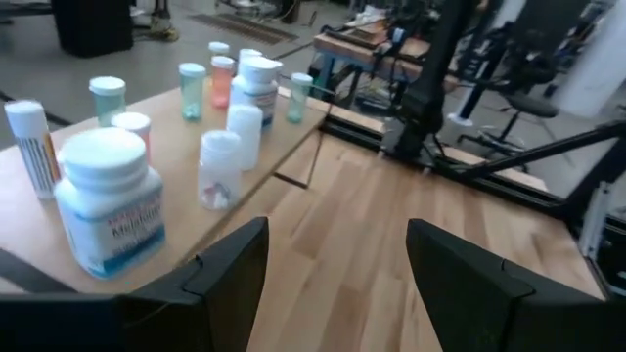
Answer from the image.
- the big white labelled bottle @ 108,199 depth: 17 cm.
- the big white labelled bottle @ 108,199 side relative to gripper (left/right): Left.
